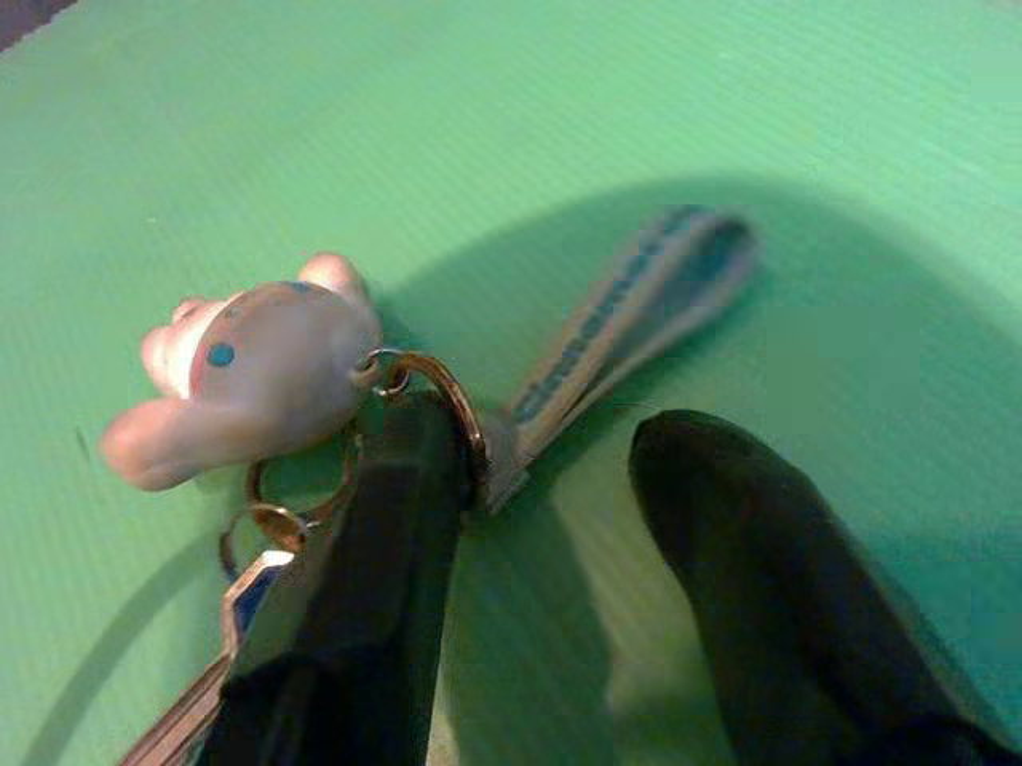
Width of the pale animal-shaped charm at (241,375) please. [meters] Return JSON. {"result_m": 0.028}
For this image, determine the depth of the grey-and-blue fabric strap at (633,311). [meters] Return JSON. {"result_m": 0.105}
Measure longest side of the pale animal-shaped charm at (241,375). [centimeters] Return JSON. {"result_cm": 4.3}
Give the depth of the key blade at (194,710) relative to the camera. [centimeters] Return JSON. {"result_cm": 10.1}
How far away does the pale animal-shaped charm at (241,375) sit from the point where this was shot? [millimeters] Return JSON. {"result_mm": 98}
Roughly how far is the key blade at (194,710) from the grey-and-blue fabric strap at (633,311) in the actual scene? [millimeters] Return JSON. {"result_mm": 94}
